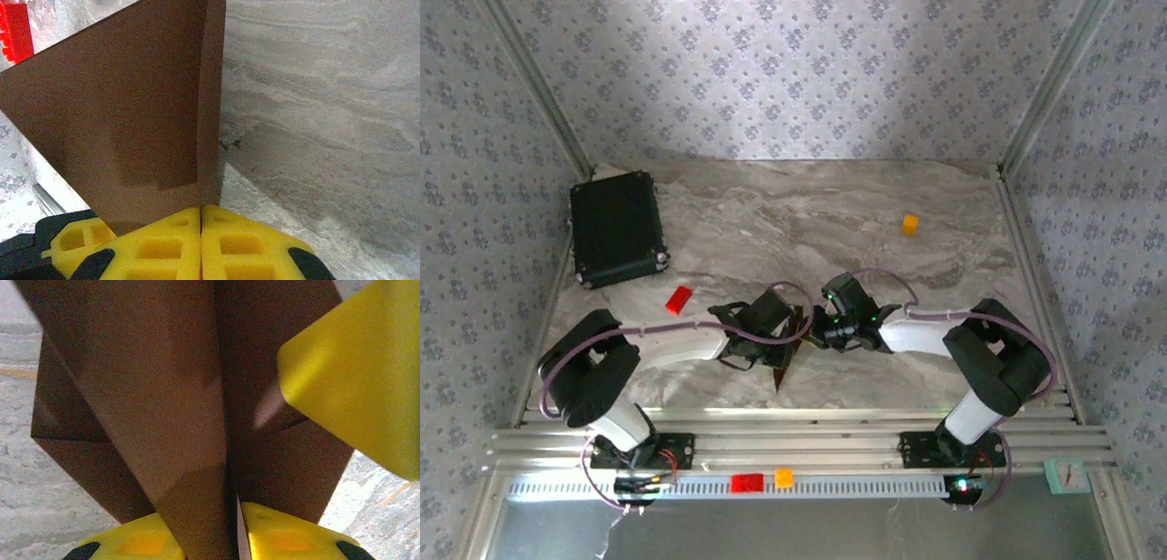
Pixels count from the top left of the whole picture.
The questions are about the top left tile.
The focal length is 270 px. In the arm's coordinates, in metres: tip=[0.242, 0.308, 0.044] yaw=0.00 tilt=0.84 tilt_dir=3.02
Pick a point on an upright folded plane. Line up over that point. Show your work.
Upright folded plane: pixel (128, 110)
Where the gripper would land: (251, 188)
Offset right in the image ~ -0.023 m
Offset up in the image ~ 0.037 m
Image right, in the arm's axes = (cos(yaw), sin(yaw)) = (cos(0.00), sin(0.00)) = (1.000, 0.000)
Image up, in the arm's axes = (-sin(yaw), cos(yaw)) = (0.000, 1.000)
Move = offset right * image right + offset up * image up = -0.023 * (1.000, 0.000) + 0.037 * (0.000, 1.000) = (-0.023, 0.037) m
New position = tip + move = (0.242, 0.308) + (-0.023, 0.037) = (0.219, 0.345) m
Length of the move = sqrt((-0.023)**2 + 0.037**2) = 0.044 m
Lined up before the move (within 0.02 m)? 0.044 >= 0.02, so no
